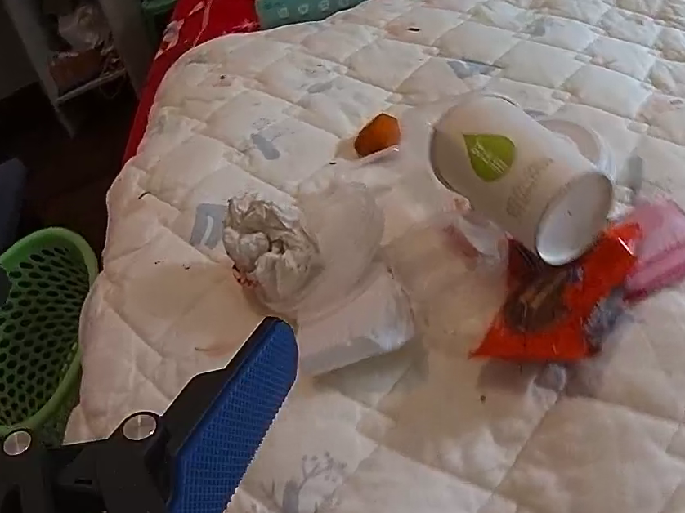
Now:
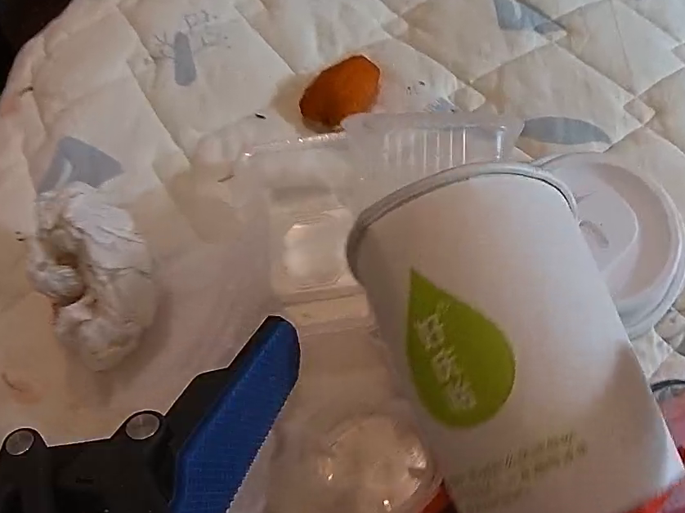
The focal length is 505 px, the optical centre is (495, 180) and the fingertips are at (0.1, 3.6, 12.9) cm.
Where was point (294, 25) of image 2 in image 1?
[329, 112]
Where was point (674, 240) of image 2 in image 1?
[602, 150]
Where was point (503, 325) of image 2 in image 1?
[505, 135]
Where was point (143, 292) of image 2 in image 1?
[310, 240]
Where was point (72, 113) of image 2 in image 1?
[198, 192]
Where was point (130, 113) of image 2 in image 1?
[243, 182]
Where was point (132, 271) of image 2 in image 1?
[305, 222]
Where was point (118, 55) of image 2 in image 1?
[215, 154]
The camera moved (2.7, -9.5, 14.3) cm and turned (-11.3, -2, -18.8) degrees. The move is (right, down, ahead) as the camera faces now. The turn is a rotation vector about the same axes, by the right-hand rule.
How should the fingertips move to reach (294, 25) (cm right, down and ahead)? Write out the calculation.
Match in image 1: (329, 112)
Lens distortion: too large to triangulate
Estimated depth ~ 27.8 cm
Right of the camera ~ -12.2 cm
Down from the camera ~ -9.4 cm
Offset = (right, down, depth) - fingertips = (-12.2, -9.4, 27.8) - (0.1, 3.6, 12.9) = (-12.3, -13.0, 14.9) cm
Would the fingertips close on that exact spot? no
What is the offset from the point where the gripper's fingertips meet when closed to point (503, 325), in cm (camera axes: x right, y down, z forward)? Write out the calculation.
Match in image 1: (505, 135)
Lens distortion: small
With the camera's turn undone = (505, 135) rotated by (11.3, 2, 18.8) degrees = (554, 42)
Disparity in y = 42 - 325 = -283 px
Pixels from centre = 42 - 180 = -138 px
Depth = (focal length * move down - pixels from centre * move ahead) / disparity = (505 * (-9.5) - (-138) * 14.3) / (-283) = (-4797.5 - (-1973.4)) / (-283) = -2824.1 / (-283) = 10.0 cm
Right of the camera = (x - centre x) * depth / focal length = (503 - 495) * 10.0 / 505 = 0.2 cm
Down from the camera = (y - centre y) * depth / focal length = (325 - 180) * 10.0 / 505 = 2.9 cm
Offset = (right, down, depth) - fingertips = (0.2, 2.9, 10.0) - (0.1, 3.6, 12.9) = (0.1, -0.7, -2.9) cm
Would the fingertips close on that exact spot? maybe
